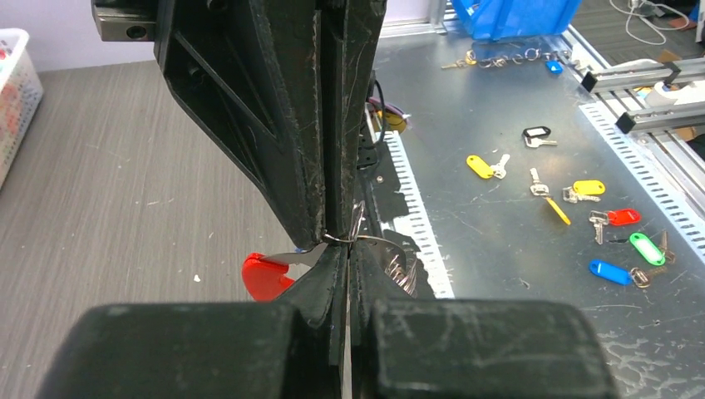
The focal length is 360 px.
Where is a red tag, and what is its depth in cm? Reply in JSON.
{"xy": [625, 216], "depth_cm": 50.3}
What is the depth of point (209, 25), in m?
0.11
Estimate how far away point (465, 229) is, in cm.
49.9
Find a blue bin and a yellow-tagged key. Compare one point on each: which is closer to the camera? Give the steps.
Blue bin: at (495, 20), depth ≈ 72.5 cm
Yellow-tagged key: at (478, 165), depth ≈ 55.8 cm
Depths: 55.8 < 72.5
Answer: yellow-tagged key
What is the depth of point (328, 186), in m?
0.12
